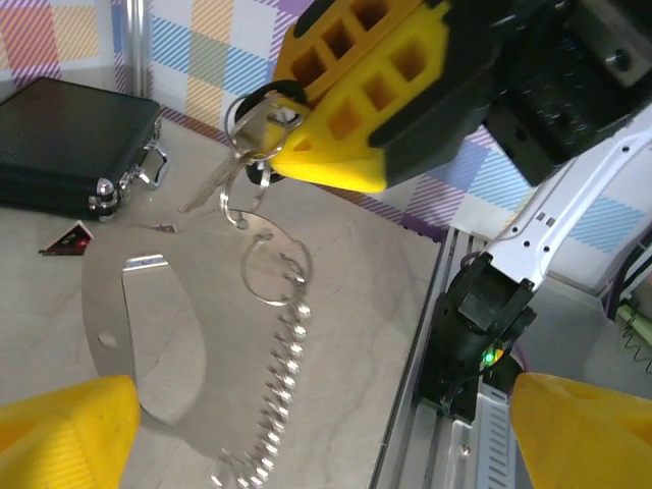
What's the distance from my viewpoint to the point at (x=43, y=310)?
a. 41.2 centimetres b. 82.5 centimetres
a. 41.2 centimetres
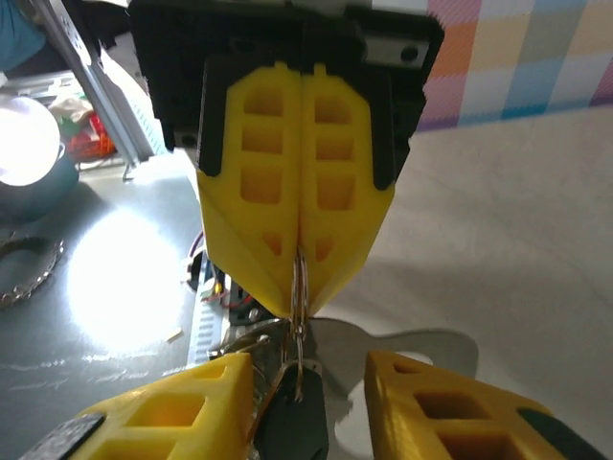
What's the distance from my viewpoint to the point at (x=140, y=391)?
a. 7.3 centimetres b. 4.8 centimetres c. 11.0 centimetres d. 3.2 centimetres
a. 7.3 centimetres
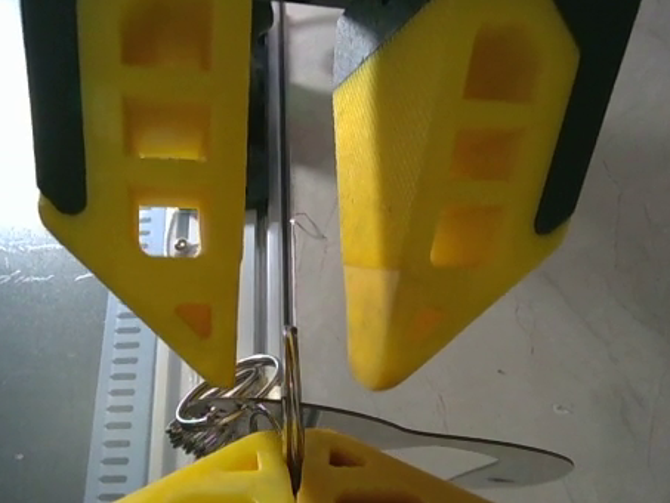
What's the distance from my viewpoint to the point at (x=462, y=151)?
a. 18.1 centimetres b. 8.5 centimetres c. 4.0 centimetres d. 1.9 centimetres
b. 8.5 centimetres
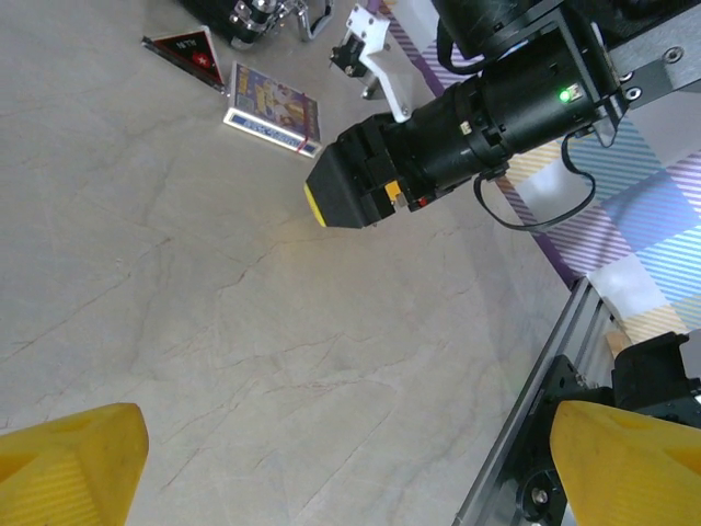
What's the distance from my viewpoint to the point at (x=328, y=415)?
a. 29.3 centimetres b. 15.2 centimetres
a. 29.3 centimetres
